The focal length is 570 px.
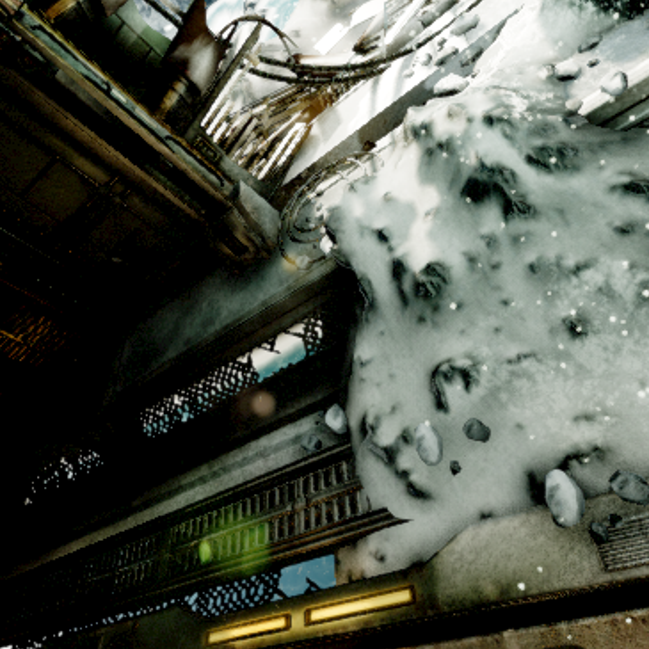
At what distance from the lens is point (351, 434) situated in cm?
331

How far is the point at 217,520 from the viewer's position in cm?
377

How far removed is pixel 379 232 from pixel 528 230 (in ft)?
2.61

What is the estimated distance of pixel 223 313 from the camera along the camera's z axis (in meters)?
4.13

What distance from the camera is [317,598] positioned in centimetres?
292

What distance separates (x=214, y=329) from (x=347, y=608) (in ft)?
6.87

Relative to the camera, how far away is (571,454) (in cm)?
243

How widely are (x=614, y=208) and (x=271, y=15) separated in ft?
33.3

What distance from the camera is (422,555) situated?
8.94 ft

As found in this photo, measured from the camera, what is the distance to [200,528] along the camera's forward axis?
12.6 ft

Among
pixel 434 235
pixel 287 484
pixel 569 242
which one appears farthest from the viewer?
pixel 287 484

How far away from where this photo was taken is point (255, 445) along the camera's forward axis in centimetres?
389

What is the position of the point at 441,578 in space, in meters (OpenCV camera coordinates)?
(0.51, 1.13, 2.57)

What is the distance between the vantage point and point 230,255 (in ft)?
13.6

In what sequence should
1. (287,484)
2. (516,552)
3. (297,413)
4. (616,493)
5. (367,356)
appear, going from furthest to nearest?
(297,413)
(287,484)
(367,356)
(516,552)
(616,493)

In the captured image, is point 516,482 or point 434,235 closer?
point 516,482

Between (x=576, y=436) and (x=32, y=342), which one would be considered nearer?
(x=576, y=436)

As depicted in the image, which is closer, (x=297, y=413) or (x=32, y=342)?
(x=297, y=413)

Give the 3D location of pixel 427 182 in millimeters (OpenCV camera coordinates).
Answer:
(546, -772, 3152)

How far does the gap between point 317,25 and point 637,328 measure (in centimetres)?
537

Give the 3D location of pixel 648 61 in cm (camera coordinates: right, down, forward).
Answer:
(147, -121, 274)

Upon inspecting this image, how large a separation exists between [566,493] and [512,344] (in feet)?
2.33

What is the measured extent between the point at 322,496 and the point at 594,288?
70.0 inches
